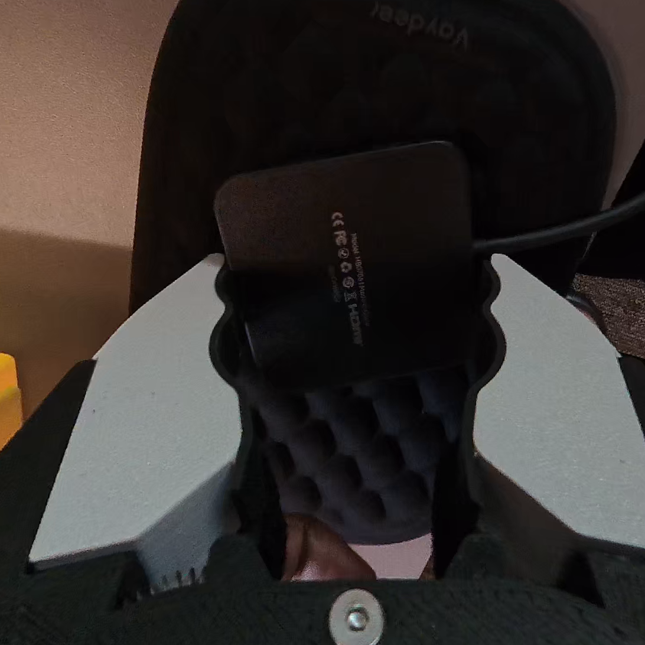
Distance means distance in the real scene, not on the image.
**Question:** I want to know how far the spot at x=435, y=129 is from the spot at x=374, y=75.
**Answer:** 20mm.

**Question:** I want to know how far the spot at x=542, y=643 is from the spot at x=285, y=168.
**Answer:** 99mm.

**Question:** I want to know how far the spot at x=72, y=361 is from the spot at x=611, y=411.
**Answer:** 164mm.

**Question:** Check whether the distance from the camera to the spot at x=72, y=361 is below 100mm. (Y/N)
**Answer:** N.

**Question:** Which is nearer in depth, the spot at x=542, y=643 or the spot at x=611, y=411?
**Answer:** The spot at x=542, y=643.

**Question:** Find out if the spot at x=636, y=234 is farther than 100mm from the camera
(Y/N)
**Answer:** Y.

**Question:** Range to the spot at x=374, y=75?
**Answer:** 109mm.

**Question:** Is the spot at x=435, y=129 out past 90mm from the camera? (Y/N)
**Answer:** Y.

